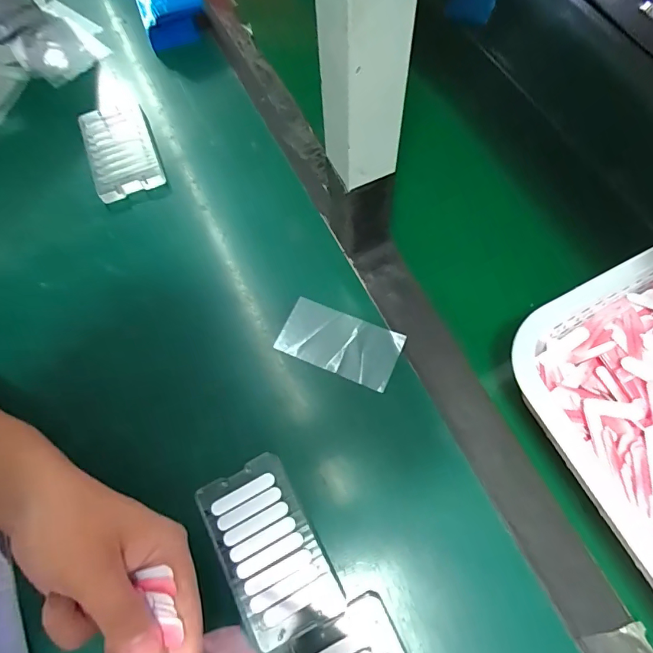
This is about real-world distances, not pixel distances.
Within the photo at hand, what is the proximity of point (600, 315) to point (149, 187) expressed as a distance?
0.44m

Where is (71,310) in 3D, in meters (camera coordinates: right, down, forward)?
(-0.239, -0.013, 0.416)

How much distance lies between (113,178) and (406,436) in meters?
0.39

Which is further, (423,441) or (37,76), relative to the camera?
(37,76)

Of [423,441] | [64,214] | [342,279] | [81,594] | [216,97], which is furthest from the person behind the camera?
[216,97]

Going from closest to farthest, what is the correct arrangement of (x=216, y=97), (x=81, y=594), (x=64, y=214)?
(x=81, y=594) → (x=64, y=214) → (x=216, y=97)

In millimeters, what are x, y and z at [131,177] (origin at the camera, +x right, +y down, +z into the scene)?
(-197, -150, 453)

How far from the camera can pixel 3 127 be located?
1.672ft

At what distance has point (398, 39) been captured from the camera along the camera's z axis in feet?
0.79

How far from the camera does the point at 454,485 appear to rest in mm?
330

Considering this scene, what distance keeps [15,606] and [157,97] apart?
1.683ft

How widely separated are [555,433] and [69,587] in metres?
0.30

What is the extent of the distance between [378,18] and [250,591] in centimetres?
35.8

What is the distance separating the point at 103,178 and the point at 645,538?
0.56m

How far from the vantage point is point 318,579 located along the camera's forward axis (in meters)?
0.29

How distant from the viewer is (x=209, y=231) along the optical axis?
44.9cm

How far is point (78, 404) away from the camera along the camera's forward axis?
37.9cm

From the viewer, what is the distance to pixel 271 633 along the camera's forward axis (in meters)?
0.28

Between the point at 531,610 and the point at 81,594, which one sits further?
the point at 531,610

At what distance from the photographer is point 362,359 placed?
0.37m

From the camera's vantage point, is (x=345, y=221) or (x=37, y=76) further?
(x=37, y=76)

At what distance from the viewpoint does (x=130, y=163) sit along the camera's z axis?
46.1 centimetres

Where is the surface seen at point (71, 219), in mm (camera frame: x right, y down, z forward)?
(-258, -107, 453)
